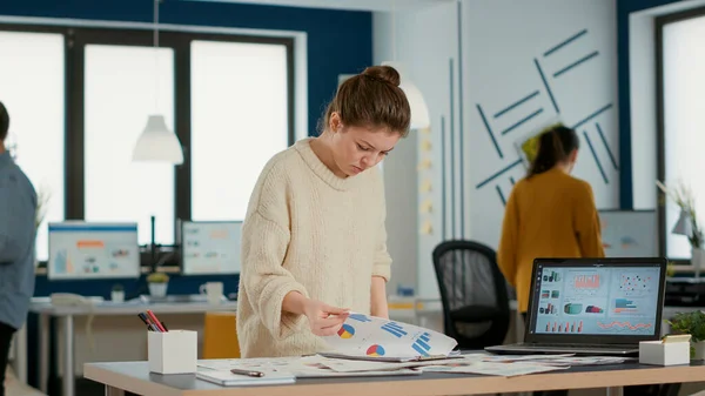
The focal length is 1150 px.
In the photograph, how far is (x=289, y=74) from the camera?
8.45 metres

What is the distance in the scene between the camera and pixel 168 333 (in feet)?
7.32

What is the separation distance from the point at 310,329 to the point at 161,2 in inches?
224

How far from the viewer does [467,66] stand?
7.24 metres

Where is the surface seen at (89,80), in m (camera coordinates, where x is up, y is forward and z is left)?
(0.80, 7.87, 1.80)

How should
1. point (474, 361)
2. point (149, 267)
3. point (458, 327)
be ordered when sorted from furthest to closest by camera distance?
point (149, 267)
point (458, 327)
point (474, 361)

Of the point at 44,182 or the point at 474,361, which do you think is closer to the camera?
the point at 474,361

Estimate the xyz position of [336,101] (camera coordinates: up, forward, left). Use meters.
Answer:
(0.23, 2.72, 0.04)

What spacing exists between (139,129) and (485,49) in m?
2.46

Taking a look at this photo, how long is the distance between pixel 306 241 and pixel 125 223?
424 centimetres

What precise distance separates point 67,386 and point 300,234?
3811mm

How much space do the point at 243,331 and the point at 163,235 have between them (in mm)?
5375

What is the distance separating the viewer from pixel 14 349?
6359 mm

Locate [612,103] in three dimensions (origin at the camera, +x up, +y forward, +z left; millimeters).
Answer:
(626, 7664, -1733)

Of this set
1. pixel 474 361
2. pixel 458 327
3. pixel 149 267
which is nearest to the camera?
pixel 474 361

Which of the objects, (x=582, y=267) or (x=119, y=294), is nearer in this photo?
(x=582, y=267)

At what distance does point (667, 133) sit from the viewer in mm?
7633

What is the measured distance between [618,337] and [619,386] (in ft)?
0.94

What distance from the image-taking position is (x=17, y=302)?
4.09 m

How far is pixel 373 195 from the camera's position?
291 centimetres

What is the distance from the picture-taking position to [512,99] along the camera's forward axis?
7336 millimetres

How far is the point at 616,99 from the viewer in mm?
7688
